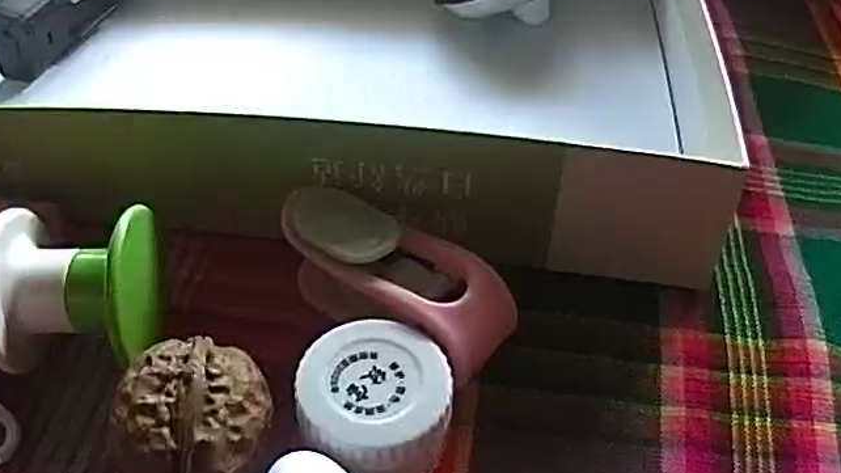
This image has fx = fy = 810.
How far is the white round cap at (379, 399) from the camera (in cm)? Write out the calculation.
Physical size: about 2.8 cm
Edges: (312, 346), (442, 450)
Size in the image = sqrt((442 - 312)^2 + (450 - 346)^2) = 166 px
Distance = focal length * physical size / size in the image = 810 * 2.8 / 166 = 13.7 cm
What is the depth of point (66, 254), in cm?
15.1
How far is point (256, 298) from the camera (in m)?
0.173
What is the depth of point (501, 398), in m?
0.151
